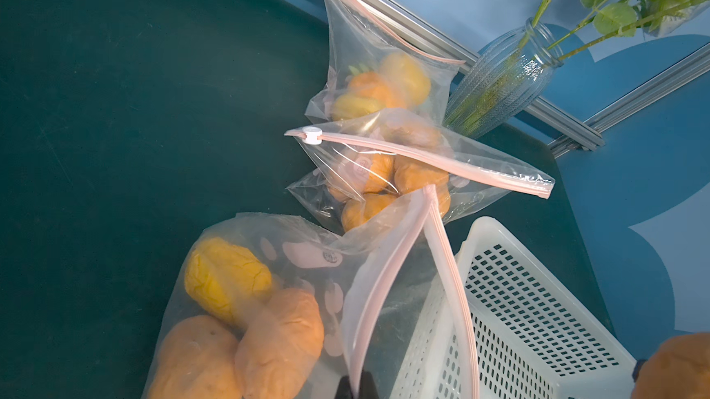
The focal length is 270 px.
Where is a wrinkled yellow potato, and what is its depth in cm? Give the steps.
Location: (225, 276)
Endpoints: (192, 250), (251, 301)
Size in pixels = sqrt((251 - 192)**2 + (301 - 250)**2) = 78 px
True size ~ 6.1 cm
Distance = focal length * true size / size in pixels = 270 * 6.1 / 78 = 21.1 cm
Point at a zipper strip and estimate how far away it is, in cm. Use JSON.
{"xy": [484, 176], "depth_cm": 25.3}
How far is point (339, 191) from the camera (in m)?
0.30
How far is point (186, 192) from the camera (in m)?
0.27
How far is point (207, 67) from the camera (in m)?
0.32
